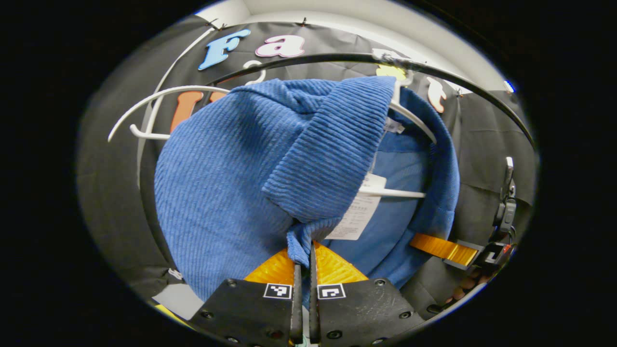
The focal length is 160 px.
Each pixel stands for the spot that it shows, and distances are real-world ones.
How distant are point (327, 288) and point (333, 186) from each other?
0.07m

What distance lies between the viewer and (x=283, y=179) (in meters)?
0.09

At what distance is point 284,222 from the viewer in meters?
0.11

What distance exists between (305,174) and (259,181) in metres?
0.03

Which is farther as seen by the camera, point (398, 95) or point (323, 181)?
point (398, 95)

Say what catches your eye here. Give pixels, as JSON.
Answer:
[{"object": "paper tag", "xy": [354, 217]}, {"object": "white hanger", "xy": [409, 114]}, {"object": "black curved rail", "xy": [458, 82]}, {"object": "blue corduroy jacket", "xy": [232, 163]}]

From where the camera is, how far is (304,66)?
453 mm

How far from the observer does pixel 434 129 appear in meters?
0.12

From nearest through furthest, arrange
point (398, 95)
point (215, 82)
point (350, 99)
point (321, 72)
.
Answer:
1. point (350, 99)
2. point (398, 95)
3. point (215, 82)
4. point (321, 72)

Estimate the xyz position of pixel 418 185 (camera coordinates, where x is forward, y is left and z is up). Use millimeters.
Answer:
(139, -124, -12)

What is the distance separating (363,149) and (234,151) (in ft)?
0.26

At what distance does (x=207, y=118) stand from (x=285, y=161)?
2.50 inches

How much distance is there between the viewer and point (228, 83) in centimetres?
43.6

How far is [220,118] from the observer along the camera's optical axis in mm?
81

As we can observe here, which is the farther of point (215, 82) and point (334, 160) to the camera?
point (215, 82)

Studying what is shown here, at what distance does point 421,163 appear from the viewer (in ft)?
0.45

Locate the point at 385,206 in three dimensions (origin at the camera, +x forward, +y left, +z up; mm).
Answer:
(142, -82, -37)

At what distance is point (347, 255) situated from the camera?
0.464 ft
